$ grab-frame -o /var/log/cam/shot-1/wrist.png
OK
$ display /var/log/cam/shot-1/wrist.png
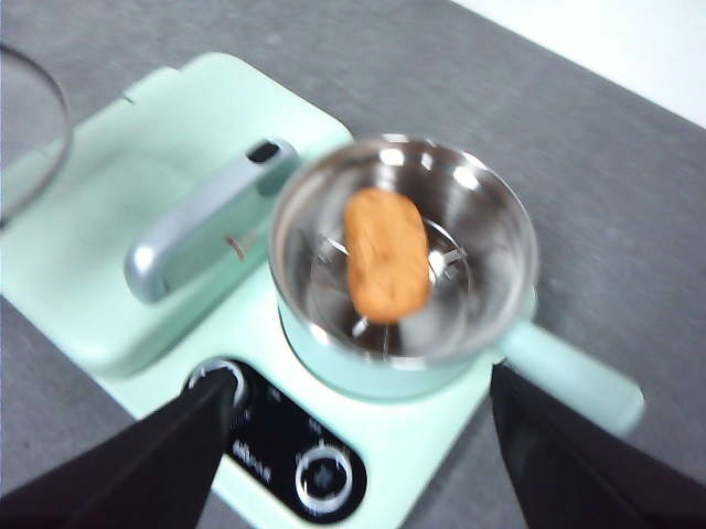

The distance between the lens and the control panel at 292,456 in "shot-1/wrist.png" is 31.1 cm.
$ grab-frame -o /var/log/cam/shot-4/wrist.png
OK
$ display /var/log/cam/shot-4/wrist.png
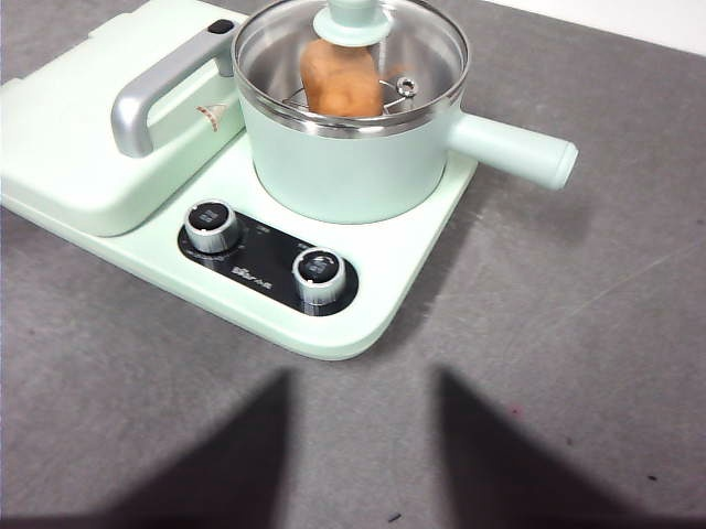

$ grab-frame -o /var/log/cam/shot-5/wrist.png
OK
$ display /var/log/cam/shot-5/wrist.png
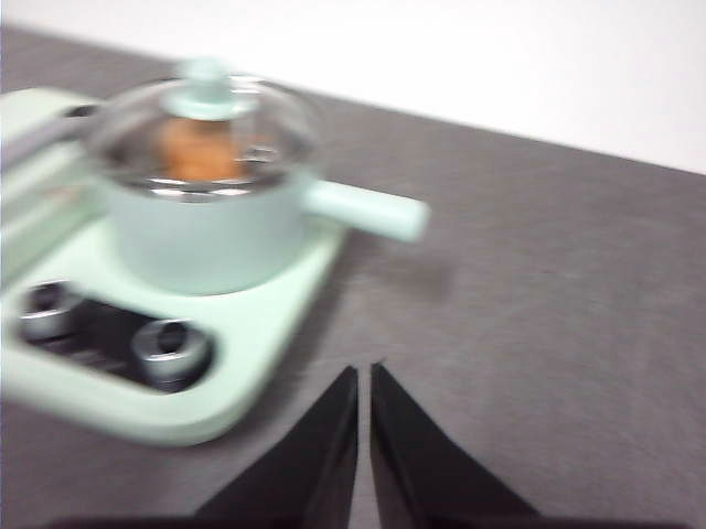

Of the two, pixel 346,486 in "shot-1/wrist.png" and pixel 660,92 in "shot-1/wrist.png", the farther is pixel 660,92 in "shot-1/wrist.png".
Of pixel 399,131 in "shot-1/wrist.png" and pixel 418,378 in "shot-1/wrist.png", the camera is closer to pixel 418,378 in "shot-1/wrist.png".
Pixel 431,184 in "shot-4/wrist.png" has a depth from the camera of 37.9 cm.
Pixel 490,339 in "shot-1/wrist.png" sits 26.2 cm from the camera.
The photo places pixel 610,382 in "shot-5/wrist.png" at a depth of 40.0 cm.
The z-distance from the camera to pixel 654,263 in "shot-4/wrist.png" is 42.5 cm.
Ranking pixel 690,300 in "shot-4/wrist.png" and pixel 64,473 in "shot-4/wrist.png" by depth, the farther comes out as pixel 690,300 in "shot-4/wrist.png".
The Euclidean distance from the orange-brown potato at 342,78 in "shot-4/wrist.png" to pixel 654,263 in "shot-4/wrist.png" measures 30.4 cm.
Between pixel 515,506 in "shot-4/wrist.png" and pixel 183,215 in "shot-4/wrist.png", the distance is 34.3 cm.
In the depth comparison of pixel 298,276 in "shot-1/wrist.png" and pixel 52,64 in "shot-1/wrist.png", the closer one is pixel 298,276 in "shot-1/wrist.png".
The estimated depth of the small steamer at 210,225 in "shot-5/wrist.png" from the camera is 31.4 cm.
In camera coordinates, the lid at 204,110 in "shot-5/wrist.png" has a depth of 32.9 cm.
